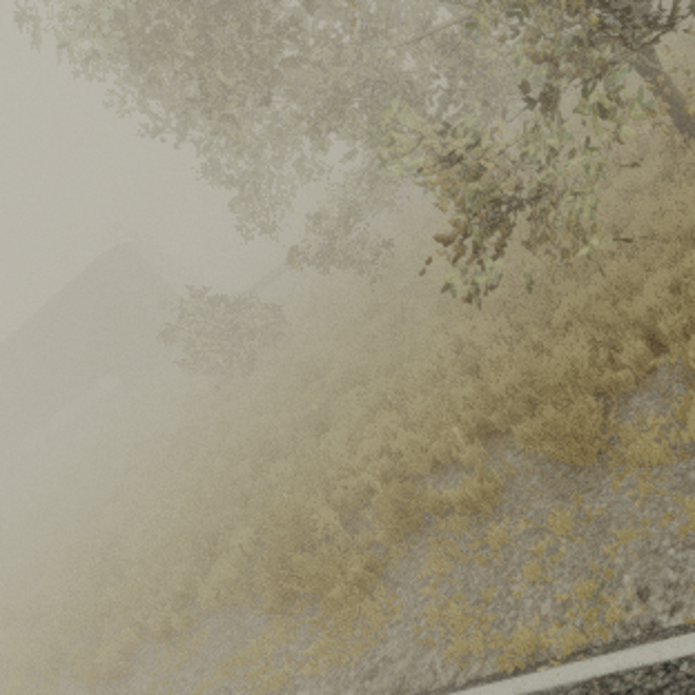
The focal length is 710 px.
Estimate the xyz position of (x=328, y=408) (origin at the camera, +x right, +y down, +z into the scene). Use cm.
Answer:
(-27, 112, 1264)

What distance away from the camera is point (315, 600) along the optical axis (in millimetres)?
8160

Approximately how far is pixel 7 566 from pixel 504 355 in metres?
17.3

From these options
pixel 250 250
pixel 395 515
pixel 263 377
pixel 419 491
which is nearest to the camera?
pixel 395 515

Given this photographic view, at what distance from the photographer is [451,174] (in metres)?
7.35

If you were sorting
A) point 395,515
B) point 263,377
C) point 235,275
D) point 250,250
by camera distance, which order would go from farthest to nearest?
point 250,250, point 235,275, point 263,377, point 395,515

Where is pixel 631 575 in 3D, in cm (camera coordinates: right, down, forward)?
(214, 173, 498)

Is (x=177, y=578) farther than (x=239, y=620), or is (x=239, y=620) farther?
(x=177, y=578)

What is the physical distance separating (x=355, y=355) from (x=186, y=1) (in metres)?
6.50

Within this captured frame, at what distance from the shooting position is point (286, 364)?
17.9 meters

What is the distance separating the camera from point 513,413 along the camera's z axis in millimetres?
8369

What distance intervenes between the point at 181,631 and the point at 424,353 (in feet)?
17.7

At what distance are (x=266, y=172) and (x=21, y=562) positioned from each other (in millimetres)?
12475

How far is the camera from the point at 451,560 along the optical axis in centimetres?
685

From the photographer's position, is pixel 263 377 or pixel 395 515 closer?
pixel 395 515

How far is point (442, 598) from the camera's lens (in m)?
6.46

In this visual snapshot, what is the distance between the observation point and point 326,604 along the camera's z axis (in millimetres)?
7675

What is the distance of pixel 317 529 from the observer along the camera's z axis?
9467mm

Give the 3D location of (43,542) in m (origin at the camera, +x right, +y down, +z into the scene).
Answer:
(-8.36, 5.61, 21.51)

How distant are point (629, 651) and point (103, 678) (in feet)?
29.1

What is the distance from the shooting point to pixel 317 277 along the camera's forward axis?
24.7 metres

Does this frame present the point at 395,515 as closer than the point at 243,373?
Yes
